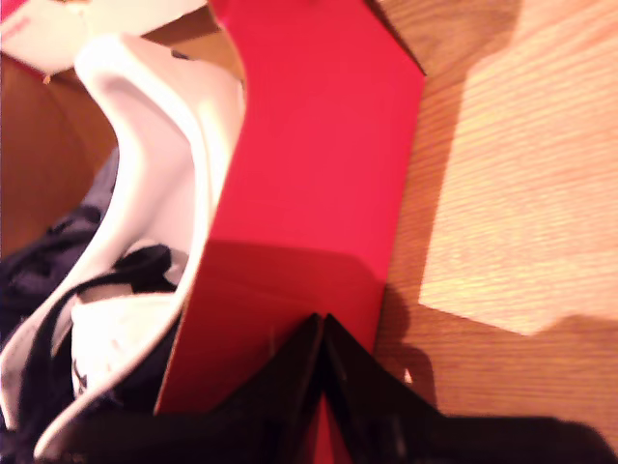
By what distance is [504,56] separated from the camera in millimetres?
170

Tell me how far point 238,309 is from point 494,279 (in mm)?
89

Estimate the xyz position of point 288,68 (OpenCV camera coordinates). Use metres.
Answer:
(-0.007, -0.044, 0.117)

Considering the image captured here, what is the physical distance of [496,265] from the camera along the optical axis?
5.87 inches

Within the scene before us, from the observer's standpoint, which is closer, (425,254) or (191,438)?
(191,438)

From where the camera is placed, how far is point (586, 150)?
0.141 metres

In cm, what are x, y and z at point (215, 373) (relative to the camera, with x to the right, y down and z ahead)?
(-2.3, 3.3, 10.3)

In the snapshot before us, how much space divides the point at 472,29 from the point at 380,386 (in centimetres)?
15.8

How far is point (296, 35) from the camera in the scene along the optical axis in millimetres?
119

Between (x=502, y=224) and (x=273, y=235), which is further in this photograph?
(x=502, y=224)

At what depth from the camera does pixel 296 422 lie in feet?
0.271

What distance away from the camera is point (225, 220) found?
0.338 feet

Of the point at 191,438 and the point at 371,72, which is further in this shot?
the point at 371,72

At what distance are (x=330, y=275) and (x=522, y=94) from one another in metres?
0.098

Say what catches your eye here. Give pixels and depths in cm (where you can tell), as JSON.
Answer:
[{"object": "red box wall", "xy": [309, 145], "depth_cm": 12.5}, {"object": "white shoe", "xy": [154, 145]}]

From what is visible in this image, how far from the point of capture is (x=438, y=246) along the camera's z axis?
0.538 ft

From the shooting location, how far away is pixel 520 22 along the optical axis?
0.170 m

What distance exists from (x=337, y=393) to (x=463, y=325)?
0.238ft
